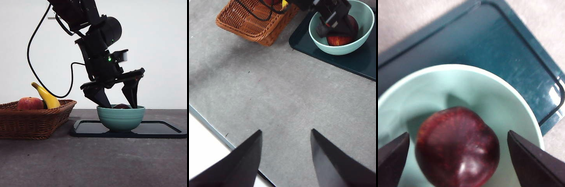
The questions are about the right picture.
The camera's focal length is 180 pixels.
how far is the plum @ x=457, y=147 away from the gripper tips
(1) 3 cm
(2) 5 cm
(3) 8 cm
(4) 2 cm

(4)

